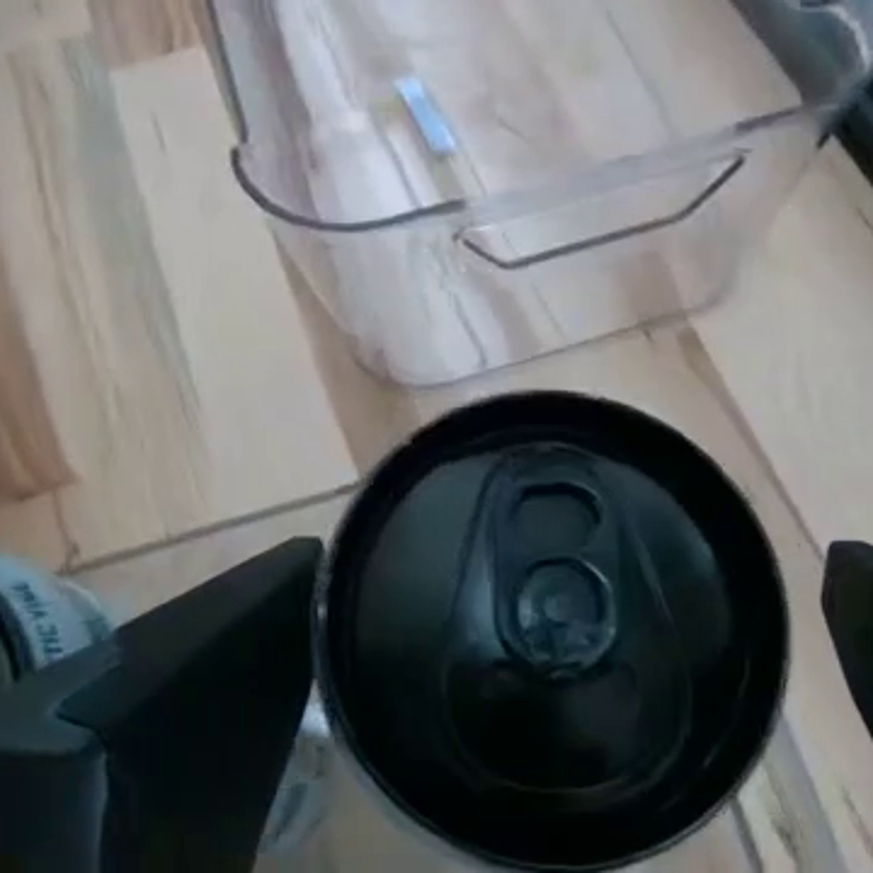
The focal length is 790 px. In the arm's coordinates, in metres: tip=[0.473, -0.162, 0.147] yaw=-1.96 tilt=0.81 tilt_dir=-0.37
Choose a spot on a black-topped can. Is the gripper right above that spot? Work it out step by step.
Black-topped can: at (549, 605)
Where the gripper would land: (577, 577)
Error right in the image ≈ -0.004 m
Error up in the image ≈ -0.005 m
Image right, in the arm's axes = (cos(yaw), sin(yaw)) = (cos(-1.96), sin(-1.96)) = (-0.379, -0.925)
Image up, in the arm's axes = (-sin(yaw), cos(yaw)) = (0.925, -0.379)
Move = error right · image right + error up · image up = -0.004 · (-0.379, -0.925) + (-0.005) · (0.925, -0.379) = (-0.003, 0.006) m
New position = tip + move = (0.473, -0.162) + (-0.003, 0.006) = (0.470, -0.156) m
Distance to move = √((-0.003)² + 0.006²) = 0.007 m
Lined up (within 0.02 m)? 0.007 < 0.02, so yes
